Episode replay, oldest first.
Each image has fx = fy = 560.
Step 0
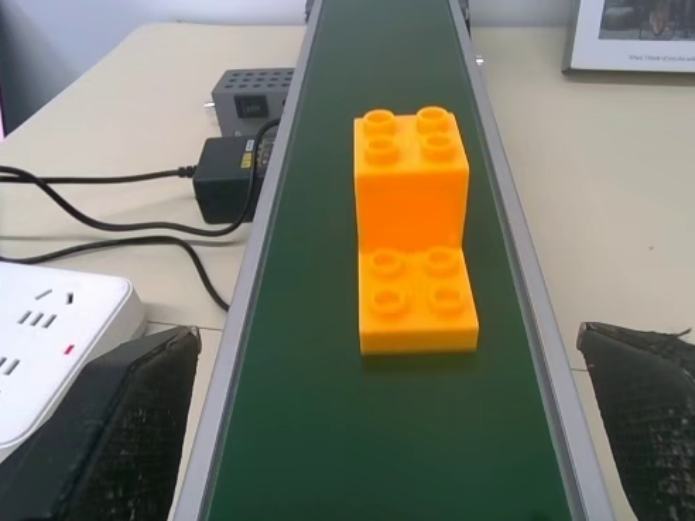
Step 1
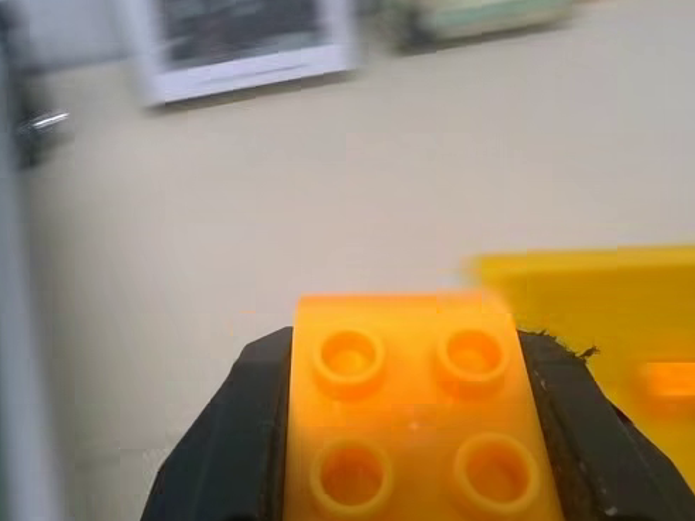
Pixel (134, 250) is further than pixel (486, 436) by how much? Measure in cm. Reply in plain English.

From the camera, pixel (134, 250) is more distant than pixel (486, 436) by 25.9 cm.

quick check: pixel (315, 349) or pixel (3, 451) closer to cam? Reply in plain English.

Comparing how far pixel (315, 349) and pixel (3, 451) are from the camera, the nearer is pixel (315, 349).

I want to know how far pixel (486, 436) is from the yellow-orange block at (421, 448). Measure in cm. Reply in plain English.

Measured point to point, pixel (486, 436) and the yellow-orange block at (421, 448) are 0.8 cm apart.

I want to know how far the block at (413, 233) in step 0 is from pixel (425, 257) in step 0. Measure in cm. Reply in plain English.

The direct distance between the block at (413, 233) in step 0 and pixel (425, 257) in step 0 works out to 0.8 cm.

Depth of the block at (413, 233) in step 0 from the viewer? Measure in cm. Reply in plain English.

The block at (413, 233) in step 0 sits 15.5 cm from the camera.

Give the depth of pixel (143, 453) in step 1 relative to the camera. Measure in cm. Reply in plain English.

Pixel (143, 453) in step 1 lies at roughly 23.0 cm from the camera.

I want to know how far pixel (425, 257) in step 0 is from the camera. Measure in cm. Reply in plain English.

The camera sees pixel (425, 257) in step 0 at a depth of 15.3 cm.

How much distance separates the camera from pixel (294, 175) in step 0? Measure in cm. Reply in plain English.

Pixel (294, 175) in step 0 appears at a camera distance of 21.9 cm.

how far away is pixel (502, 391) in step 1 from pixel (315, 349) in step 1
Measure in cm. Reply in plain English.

Taking depth into account, pixel (315, 349) in step 1 and pixel (502, 391) in step 1 are 2.5 cm apart.

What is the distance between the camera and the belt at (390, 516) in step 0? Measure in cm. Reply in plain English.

The belt at (390, 516) in step 0 sits 11.2 cm from the camera.

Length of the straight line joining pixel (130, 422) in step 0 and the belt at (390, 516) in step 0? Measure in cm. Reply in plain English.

Taking depth into account, pixel (130, 422) in step 0 and the belt at (390, 516) in step 0 are 6.5 cm apart.

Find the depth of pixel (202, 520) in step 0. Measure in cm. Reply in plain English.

Relative to the camera, pixel (202, 520) in step 0 sits at a depth of 11.3 cm.

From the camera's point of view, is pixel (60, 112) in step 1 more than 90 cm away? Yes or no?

no

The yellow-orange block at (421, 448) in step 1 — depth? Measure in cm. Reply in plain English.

The depth of the yellow-orange block at (421, 448) in step 1 is 6.8 cm.

